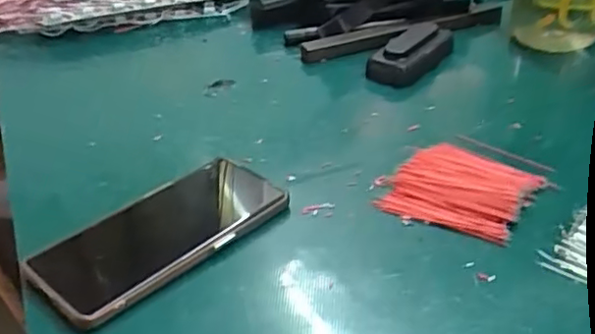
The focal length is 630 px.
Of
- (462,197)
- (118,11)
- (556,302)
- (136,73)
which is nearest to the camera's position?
(556,302)

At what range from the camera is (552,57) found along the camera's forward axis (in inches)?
24.38

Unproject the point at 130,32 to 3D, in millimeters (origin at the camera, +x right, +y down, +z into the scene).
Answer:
(-195, -156, 734)

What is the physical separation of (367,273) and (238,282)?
79 mm

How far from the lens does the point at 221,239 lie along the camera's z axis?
39.4cm

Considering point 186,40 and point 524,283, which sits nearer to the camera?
point 524,283

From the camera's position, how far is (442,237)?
0.404m

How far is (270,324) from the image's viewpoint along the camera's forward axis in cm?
35.1

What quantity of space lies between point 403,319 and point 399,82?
0.920 ft

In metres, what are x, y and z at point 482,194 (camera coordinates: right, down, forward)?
(0.122, 0.019, 0.418)

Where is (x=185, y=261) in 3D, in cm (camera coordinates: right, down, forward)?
(-6.8, 5.8, 38.4)

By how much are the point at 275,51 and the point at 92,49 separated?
0.211 m

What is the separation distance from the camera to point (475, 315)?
35.1cm

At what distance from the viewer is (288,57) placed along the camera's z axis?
64.8 centimetres

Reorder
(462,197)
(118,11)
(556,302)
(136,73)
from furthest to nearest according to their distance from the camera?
1. (118,11)
2. (136,73)
3. (462,197)
4. (556,302)

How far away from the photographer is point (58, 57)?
69.8cm

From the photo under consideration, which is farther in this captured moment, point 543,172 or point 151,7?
point 151,7

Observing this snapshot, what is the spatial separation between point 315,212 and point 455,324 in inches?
4.90

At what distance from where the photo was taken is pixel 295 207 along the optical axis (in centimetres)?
43.4

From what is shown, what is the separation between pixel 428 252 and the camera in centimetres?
39.3

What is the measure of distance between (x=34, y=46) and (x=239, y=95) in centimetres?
28.6

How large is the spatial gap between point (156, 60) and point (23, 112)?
15.1cm

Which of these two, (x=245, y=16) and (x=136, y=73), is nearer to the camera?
(x=136, y=73)
